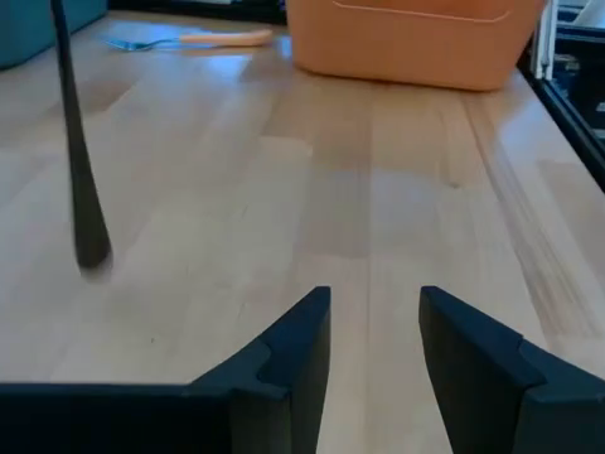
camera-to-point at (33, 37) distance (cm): 43.7
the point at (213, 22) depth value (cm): 56.4
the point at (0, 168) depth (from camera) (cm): 30.4
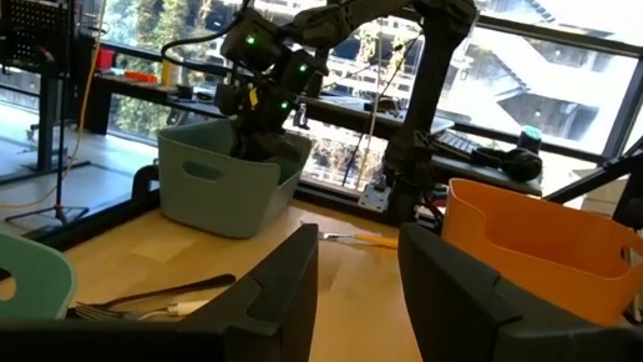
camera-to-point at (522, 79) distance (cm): 286.4
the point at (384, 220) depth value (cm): 75.4
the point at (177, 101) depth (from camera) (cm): 208.5
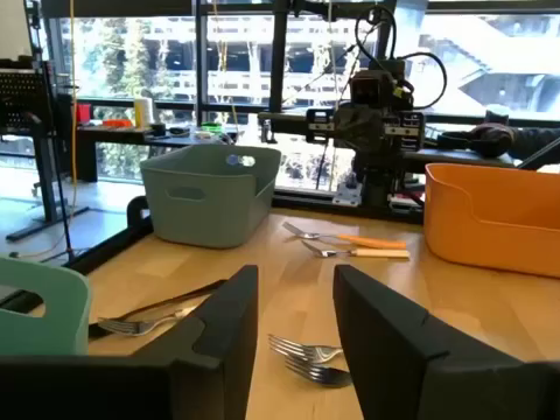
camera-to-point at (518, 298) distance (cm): 48.7
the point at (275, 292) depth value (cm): 46.5
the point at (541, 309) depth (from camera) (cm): 46.4
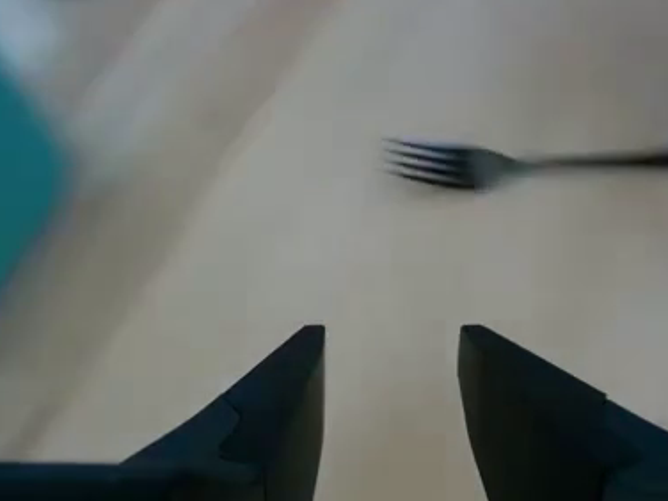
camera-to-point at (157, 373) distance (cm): 26.8
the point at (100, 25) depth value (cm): 33.0
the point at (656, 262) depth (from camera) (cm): 26.4
